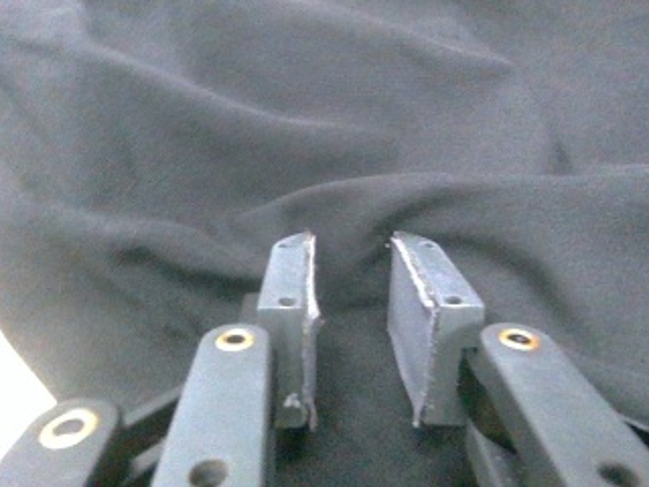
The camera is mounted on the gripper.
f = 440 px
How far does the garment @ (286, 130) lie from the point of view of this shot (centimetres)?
13.5
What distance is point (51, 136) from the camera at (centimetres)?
14.4
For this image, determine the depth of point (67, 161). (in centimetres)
13.6
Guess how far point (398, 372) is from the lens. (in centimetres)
9.4
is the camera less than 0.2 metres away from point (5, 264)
Yes.
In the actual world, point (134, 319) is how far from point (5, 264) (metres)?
0.041
